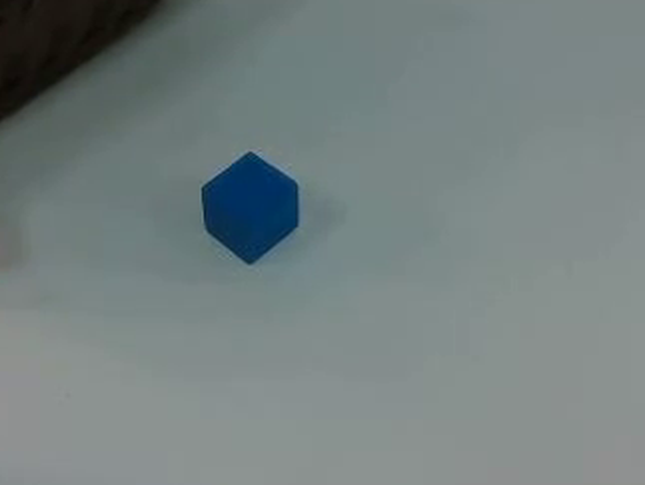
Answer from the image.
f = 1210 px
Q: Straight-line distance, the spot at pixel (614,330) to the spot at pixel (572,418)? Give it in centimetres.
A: My estimate is 4.5 cm.
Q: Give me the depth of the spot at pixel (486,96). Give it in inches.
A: Depth: 22.4 in.
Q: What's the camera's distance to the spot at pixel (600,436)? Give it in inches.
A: The spot at pixel (600,436) sits about 17.6 in away.
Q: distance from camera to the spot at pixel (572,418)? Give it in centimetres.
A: Around 45.3 cm.
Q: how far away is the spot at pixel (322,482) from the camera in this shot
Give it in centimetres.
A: It's 43.6 cm away.
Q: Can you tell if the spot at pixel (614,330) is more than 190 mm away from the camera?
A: yes
